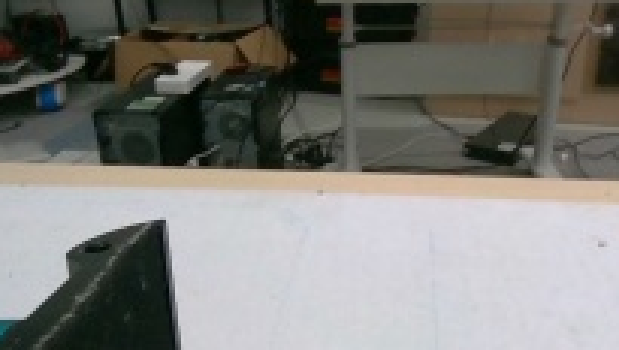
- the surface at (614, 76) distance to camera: 8.1 feet.
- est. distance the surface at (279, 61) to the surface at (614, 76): 4.4 feet.
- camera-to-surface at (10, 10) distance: 11.4 feet.
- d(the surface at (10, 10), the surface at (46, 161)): 4.8 feet.
